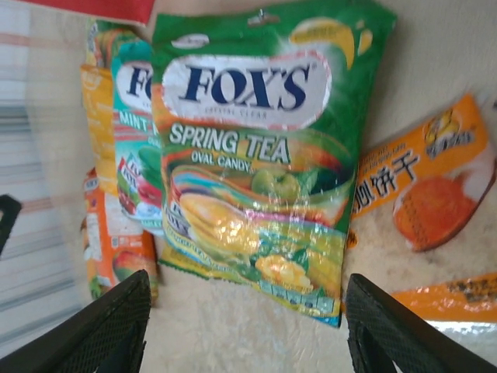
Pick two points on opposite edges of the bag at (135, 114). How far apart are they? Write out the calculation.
Real size: about 14.5 cm
Edges: (131, 42), (142, 225)
Apparent size = sqrt((142 - 131)^2 + (225 - 42)^2) = 183 px
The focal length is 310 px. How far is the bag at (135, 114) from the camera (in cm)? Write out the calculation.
Depth = focal length * real size / apparent size = 310 * 14.5 / 183 = 24.6 cm
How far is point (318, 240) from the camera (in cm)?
14.3
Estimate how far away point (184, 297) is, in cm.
31.7
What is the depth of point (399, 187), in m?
0.123
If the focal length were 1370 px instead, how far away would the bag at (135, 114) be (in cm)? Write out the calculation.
Depth = focal length * real size / apparent size = 1370 * 14.5 / 183 = 108.6 cm
